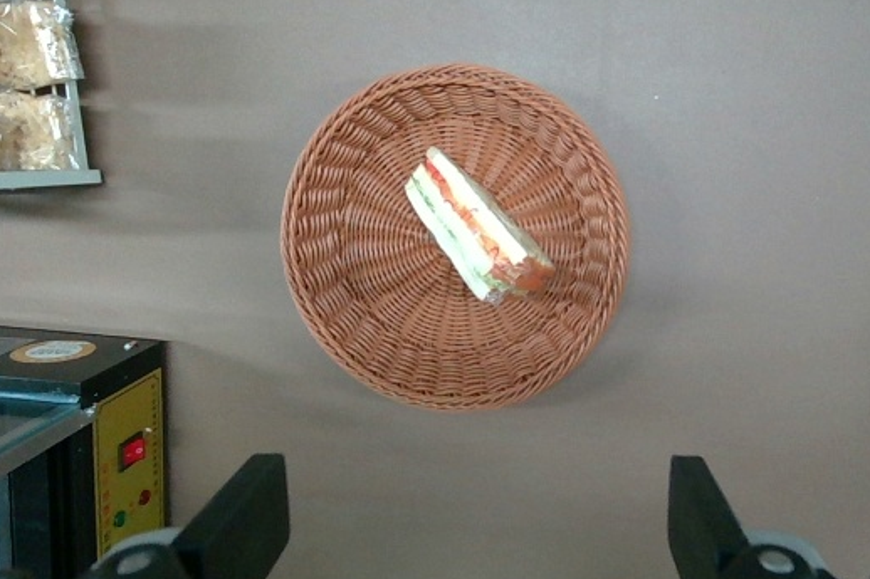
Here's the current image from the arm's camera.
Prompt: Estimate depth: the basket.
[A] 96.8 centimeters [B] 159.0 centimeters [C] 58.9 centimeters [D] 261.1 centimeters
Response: [C]

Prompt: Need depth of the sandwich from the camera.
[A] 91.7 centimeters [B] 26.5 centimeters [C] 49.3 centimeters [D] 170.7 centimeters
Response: [C]

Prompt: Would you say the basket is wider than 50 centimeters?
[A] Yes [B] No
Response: [B]

